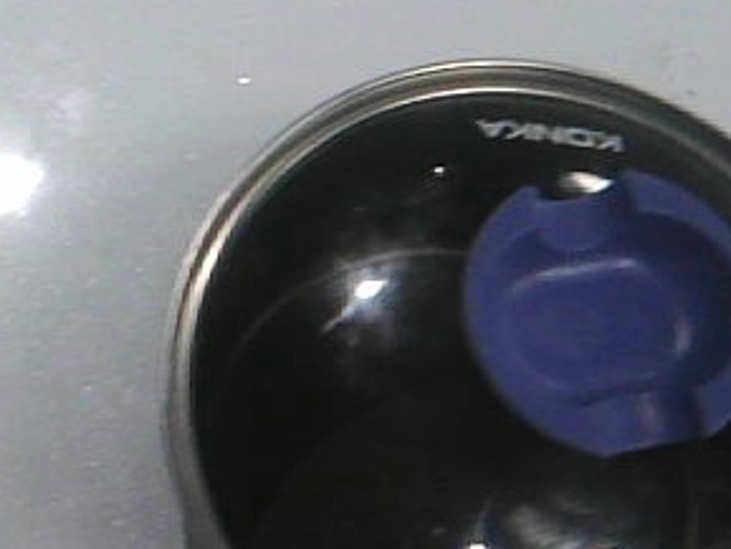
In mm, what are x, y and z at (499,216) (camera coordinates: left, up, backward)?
(-27, 12, -250)

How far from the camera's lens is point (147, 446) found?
0.361 metres

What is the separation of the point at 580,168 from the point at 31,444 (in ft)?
0.569

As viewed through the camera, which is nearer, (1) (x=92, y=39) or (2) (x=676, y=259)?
(2) (x=676, y=259)

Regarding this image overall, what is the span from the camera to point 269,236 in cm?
30.3

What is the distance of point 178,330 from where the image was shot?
0.281 meters

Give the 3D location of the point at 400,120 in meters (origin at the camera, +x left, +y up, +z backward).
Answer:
(-0.009, 0.039, -0.315)

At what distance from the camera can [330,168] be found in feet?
1.032

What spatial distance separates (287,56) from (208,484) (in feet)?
0.637

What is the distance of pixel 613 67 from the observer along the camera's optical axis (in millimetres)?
443

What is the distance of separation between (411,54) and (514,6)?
0.144 feet

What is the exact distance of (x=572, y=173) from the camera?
317mm

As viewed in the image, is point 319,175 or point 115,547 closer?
point 319,175

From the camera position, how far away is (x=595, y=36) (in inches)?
17.61

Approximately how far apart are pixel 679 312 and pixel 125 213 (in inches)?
7.71

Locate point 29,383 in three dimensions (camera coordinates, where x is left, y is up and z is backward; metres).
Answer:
(0.100, -0.032, -0.363)

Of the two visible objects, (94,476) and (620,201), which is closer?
(620,201)

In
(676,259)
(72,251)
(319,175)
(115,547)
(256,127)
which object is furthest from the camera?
(256,127)

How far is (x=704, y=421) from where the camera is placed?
241mm

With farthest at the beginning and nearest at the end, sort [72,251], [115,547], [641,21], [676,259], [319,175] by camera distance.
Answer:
[641,21]
[72,251]
[115,547]
[319,175]
[676,259]

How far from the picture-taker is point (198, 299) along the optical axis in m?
0.286
